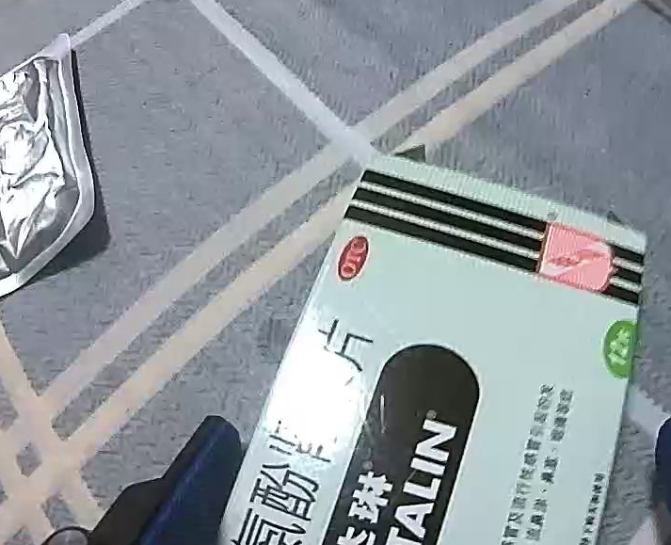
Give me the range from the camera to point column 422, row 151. Its depth is about 15.9 cm.
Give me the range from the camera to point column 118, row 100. Its depth is about 17.8 cm.
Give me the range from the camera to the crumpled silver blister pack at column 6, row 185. Its depth is about 15.9 cm.
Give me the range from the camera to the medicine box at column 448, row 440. Its depth is about 10.8 cm.
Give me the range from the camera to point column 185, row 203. Its depth is about 15.7 cm.
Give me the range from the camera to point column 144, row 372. Its depth is about 13.5 cm.
